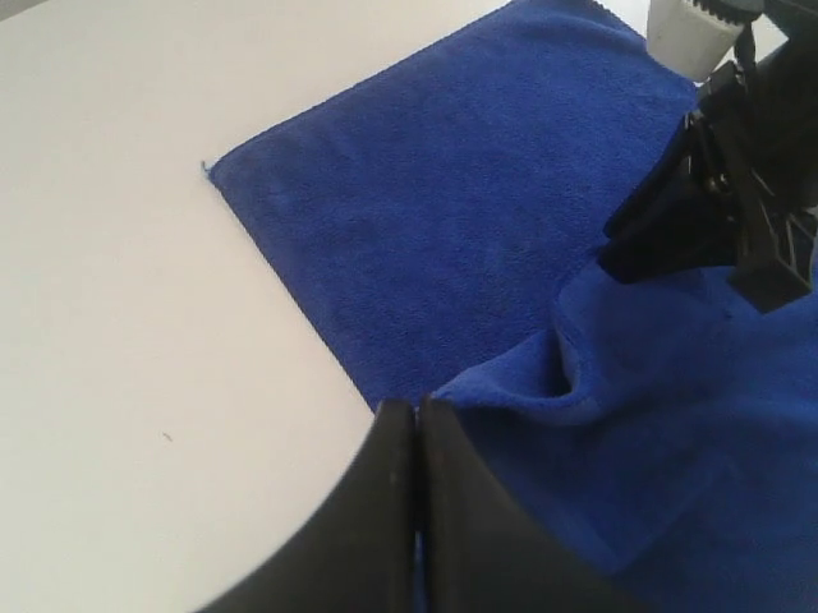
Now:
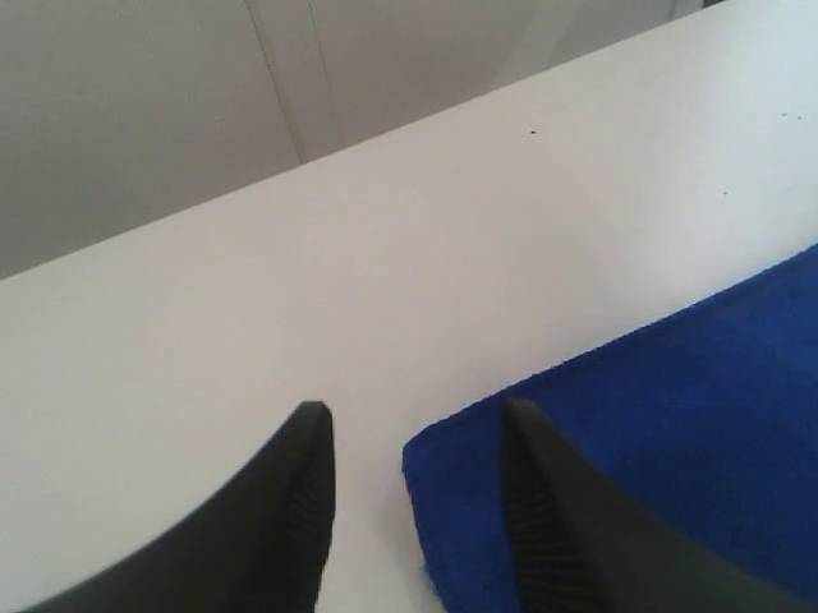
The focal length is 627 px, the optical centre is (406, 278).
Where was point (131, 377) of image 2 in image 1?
[18, 106]
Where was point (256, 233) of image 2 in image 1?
[87, 18]
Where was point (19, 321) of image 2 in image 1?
out of view
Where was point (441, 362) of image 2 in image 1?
[215, 77]
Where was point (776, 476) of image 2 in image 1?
[383, 104]
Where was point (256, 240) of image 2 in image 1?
[88, 22]
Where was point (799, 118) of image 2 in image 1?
out of view
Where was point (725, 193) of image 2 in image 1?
out of view
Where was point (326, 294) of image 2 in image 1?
[140, 49]
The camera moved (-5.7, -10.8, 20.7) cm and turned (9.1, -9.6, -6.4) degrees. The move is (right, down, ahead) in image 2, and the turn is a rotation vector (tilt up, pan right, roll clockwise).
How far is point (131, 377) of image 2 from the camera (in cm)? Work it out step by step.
In image 1: (18, 106)
Lens distortion: small
Without the rotation = (18, 106) rotated by (-9.1, 9.6, 6.4) degrees = (174, 187)
Disparity in y = 187 - 377 = -190 px
Pixels from centre = 187 - 278 = -91 px
Depth = (focal length * move down - pixels from centre * move ahead) / disparity = (627 * (-10.8) - (-91) * 20.7) / (-190) = (-6771.6 - (-1883.7)) / (-190) = -4887.9 / (-190) = 25.7 cm
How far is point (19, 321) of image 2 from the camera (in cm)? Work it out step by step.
In image 1: out of view, so can't triangulate
Depth: about 28.9 cm
